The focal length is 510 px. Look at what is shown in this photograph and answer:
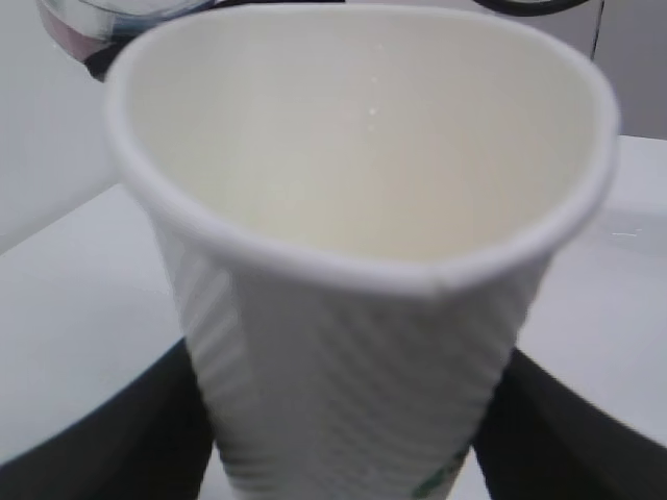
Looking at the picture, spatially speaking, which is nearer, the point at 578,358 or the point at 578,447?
the point at 578,447

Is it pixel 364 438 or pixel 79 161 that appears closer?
pixel 364 438

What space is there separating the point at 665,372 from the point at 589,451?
0.268 m

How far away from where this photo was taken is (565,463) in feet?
0.239

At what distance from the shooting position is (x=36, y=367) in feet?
1.084

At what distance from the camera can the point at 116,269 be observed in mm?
412

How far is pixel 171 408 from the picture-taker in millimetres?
90

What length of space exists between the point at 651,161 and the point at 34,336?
54.0 cm

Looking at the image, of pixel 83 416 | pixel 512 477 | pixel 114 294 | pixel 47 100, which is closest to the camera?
pixel 512 477

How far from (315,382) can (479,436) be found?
5.7 cm

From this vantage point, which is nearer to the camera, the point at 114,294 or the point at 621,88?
the point at 114,294

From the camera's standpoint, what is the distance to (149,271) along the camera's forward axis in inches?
15.98

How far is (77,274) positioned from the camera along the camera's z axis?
0.409 metres

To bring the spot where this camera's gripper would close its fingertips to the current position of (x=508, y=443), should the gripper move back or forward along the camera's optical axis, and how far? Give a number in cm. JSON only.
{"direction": "back", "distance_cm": 2.5}

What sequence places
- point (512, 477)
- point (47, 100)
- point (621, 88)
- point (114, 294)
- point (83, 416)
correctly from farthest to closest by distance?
1. point (621, 88)
2. point (47, 100)
3. point (114, 294)
4. point (83, 416)
5. point (512, 477)

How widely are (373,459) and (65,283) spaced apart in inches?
15.20

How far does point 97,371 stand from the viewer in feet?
1.060

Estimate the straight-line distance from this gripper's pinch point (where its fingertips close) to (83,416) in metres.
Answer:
0.238

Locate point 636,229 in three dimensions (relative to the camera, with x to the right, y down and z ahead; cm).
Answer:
(23.5, -0.3, 40.1)

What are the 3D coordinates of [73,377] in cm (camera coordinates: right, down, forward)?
(-16.1, 9.0, 32.1)

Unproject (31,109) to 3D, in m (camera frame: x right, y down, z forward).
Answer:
(-0.276, -0.112, 0.473)

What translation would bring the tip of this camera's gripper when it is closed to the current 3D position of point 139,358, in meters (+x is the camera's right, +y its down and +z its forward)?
(-0.126, 0.049, 0.209)

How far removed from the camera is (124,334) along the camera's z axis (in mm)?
348

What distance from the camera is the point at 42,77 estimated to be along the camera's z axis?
47.2 cm

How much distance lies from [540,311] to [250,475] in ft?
0.941

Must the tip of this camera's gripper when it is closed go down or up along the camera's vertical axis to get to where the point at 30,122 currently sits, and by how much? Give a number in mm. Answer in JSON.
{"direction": "up", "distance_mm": 133}
